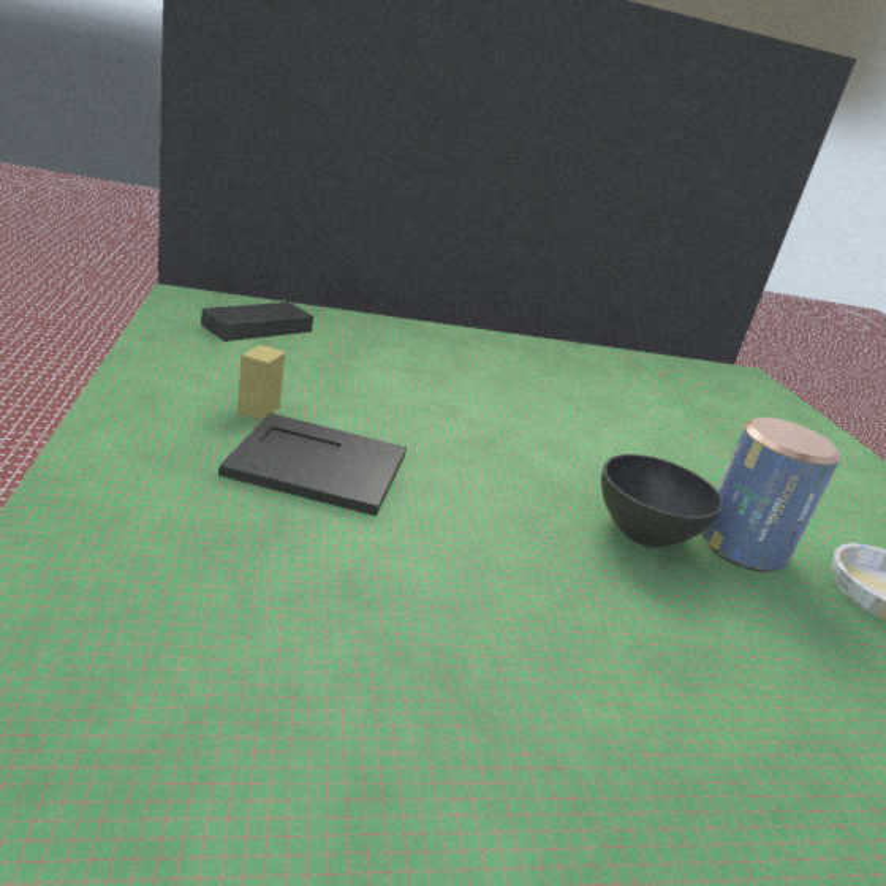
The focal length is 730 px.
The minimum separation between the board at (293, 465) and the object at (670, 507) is 6.7in.
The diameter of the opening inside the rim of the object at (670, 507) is 3.7in.
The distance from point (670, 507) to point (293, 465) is 12.7in.
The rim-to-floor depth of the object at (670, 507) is 1.9in.
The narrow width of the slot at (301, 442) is 1.2in.
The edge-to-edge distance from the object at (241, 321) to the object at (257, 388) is 5.9in.
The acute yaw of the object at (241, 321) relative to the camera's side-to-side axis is 44 deg.
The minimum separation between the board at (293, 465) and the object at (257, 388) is 0.2in.
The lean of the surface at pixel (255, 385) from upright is 0 deg.
